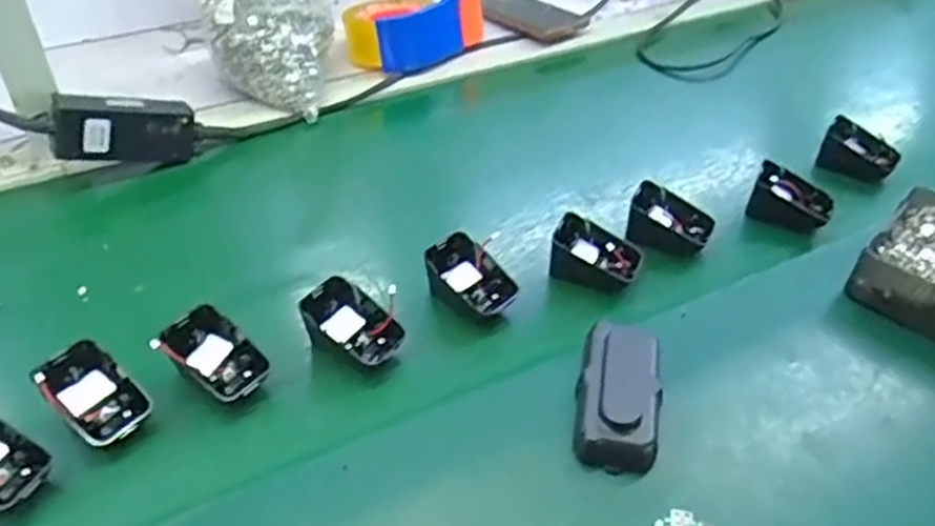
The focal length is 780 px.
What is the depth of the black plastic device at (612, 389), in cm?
50.0
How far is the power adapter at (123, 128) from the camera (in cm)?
68.2
